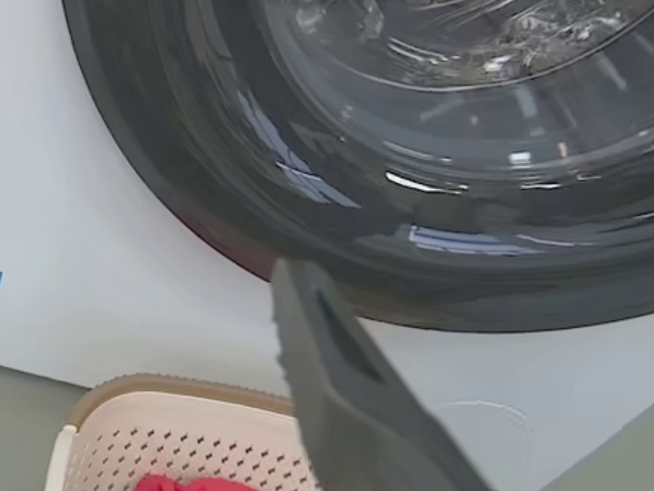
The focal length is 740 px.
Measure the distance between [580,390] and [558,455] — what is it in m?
0.086

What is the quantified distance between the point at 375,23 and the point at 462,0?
50 millimetres

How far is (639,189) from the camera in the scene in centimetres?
49.7

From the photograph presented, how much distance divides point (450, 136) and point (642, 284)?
0.147 meters

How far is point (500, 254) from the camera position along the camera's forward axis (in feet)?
1.636

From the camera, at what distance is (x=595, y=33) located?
466 millimetres

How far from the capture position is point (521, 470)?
0.692 m

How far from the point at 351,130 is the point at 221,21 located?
10.9cm

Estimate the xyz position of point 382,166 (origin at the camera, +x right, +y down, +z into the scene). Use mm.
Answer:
(31, -48, 474)

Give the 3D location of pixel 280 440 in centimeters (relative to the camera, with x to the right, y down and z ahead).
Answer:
(-3.5, 14.0, 54.2)

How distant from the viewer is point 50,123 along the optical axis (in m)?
0.446

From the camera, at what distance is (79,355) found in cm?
58.7

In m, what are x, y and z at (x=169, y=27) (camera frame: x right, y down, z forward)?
(-0.083, -0.116, 0.385)

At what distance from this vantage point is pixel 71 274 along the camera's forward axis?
52.9 centimetres

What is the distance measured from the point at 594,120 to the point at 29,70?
1.125ft

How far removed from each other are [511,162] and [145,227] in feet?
0.776

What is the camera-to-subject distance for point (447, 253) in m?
0.494

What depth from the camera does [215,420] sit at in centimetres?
52.8
